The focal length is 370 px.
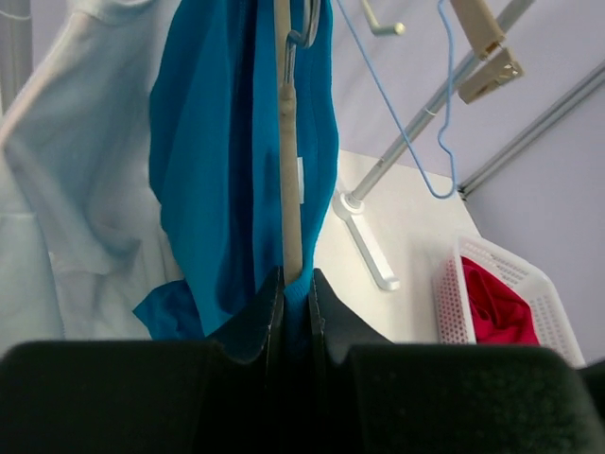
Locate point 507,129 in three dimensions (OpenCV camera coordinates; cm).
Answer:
(50.2, -25.1, 90.4)

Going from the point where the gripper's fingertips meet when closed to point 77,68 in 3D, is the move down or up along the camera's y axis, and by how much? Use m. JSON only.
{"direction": "up", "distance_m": 0.120}

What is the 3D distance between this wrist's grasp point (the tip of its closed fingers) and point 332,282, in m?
0.470

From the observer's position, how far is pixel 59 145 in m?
0.249

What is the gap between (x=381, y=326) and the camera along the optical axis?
0.607 m

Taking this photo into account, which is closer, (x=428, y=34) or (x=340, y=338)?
(x=340, y=338)

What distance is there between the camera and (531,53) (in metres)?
0.729

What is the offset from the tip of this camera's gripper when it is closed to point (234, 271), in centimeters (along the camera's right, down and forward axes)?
(-3.4, 0.2, 4.0)

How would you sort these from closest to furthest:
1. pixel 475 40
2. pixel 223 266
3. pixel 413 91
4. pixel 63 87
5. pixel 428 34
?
pixel 223 266, pixel 63 87, pixel 475 40, pixel 428 34, pixel 413 91

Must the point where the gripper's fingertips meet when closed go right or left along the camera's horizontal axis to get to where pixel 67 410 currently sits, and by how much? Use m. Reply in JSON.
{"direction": "left", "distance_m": 0.018}

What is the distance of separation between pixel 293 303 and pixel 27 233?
8.22 inches

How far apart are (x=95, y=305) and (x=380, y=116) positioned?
0.644m

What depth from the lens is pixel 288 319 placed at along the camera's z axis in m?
0.112

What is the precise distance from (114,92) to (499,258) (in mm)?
711

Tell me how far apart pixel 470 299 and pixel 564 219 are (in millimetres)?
416

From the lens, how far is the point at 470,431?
2.9 centimetres

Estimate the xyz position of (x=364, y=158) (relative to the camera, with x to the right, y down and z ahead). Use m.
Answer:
(0.144, -0.171, 0.878)

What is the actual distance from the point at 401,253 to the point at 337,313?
669mm

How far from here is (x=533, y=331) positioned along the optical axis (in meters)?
0.594

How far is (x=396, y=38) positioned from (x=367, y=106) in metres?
0.146

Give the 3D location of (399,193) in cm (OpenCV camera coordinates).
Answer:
(22.3, -8.7, 86.2)

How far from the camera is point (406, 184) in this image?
0.900m

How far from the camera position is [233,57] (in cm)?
17.5

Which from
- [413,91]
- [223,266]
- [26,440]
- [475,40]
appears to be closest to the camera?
[26,440]

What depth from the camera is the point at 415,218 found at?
2.737ft

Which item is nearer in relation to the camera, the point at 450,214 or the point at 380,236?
the point at 380,236

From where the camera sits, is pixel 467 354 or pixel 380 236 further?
pixel 380 236
